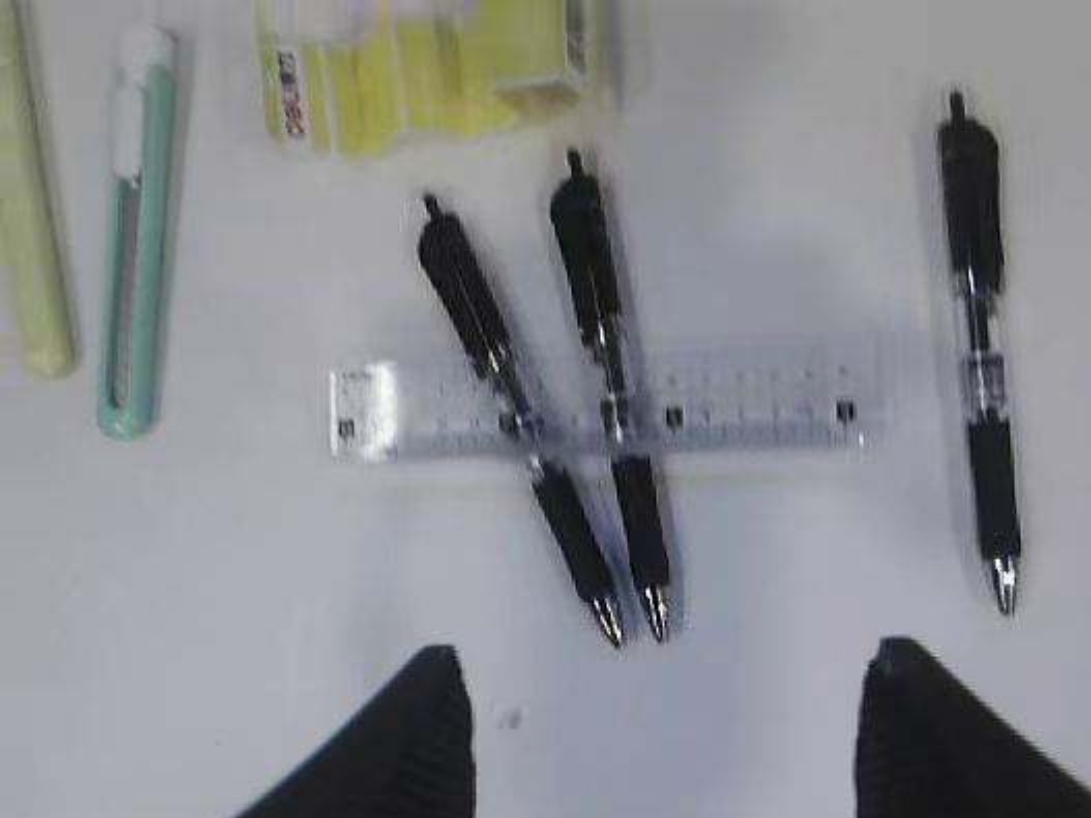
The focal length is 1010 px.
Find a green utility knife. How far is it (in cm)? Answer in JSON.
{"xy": [145, 88], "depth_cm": 32.3}
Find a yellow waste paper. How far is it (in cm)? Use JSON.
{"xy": [369, 73], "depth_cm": 31.7}
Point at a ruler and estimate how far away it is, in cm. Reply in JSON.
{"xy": [752, 394], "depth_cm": 29.8}
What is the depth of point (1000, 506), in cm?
28.7
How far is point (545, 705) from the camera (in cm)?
31.1
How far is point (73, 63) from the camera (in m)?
0.337
